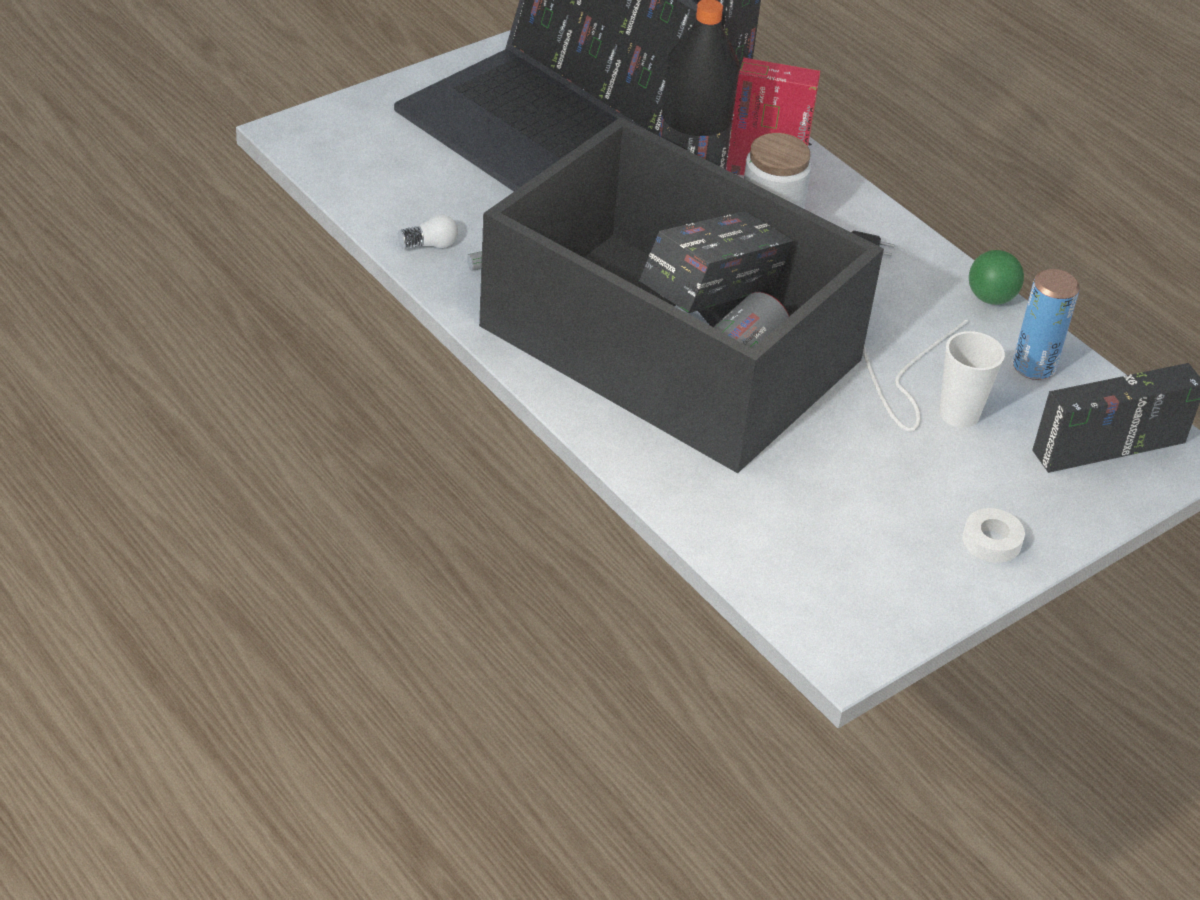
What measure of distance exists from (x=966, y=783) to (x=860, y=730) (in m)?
0.17

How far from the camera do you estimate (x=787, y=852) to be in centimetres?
293.9

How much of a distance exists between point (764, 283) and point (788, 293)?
2.95 inches

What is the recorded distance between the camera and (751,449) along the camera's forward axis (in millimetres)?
2377

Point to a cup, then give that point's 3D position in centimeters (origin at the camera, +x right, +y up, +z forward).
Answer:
[968, 376], at (41.8, 8.3, 239.4)

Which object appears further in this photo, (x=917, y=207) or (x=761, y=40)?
(x=761, y=40)

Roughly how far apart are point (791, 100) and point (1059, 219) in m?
1.50

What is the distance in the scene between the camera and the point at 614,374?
242.1 centimetres

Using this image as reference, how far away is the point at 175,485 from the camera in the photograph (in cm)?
337.4

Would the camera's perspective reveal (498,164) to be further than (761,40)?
No

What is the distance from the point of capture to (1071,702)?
3172 mm

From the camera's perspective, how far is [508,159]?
275.9 centimetres

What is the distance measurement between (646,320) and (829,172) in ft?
1.90

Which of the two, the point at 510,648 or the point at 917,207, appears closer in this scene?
the point at 510,648

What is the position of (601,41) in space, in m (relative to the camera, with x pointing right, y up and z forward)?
(0.002, 0.548, 2.834)

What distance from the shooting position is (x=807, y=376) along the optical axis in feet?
7.91

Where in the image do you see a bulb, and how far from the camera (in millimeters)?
(430, 233), 2606 millimeters

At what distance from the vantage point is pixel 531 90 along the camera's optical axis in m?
2.88

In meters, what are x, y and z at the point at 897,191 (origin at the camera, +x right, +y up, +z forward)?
(0.575, 0.499, 4.078)
